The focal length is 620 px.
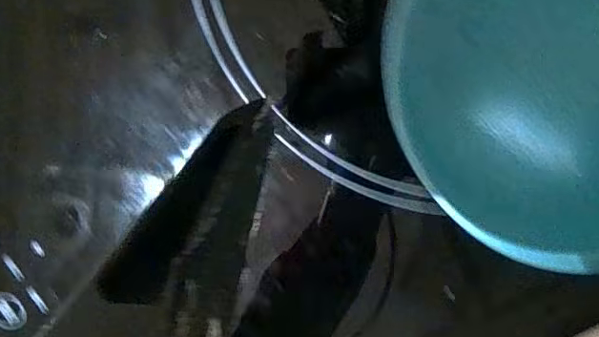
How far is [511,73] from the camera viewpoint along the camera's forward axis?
7.85 inches

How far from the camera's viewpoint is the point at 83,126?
22.6 cm

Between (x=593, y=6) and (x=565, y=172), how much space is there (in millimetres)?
56

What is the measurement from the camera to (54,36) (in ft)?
0.714

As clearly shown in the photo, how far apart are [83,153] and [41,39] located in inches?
1.57

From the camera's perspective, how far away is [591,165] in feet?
0.664

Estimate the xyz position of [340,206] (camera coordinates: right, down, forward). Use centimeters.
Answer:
(1.6, 1.4, 23.0)

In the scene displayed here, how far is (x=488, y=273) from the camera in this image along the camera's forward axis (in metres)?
0.235

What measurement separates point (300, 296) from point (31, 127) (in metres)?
0.112

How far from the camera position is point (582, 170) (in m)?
0.203

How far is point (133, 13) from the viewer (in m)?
0.214

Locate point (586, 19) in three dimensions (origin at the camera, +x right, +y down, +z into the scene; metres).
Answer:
(0.094, -0.049, 0.192)

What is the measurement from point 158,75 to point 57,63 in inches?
1.29

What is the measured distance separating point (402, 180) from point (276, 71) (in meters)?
0.060

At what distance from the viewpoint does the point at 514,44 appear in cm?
19.7

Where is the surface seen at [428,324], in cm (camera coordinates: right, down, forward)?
(5.2, 6.2, 24.3)

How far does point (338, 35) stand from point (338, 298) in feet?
0.328

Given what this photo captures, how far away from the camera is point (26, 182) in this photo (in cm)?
23.3
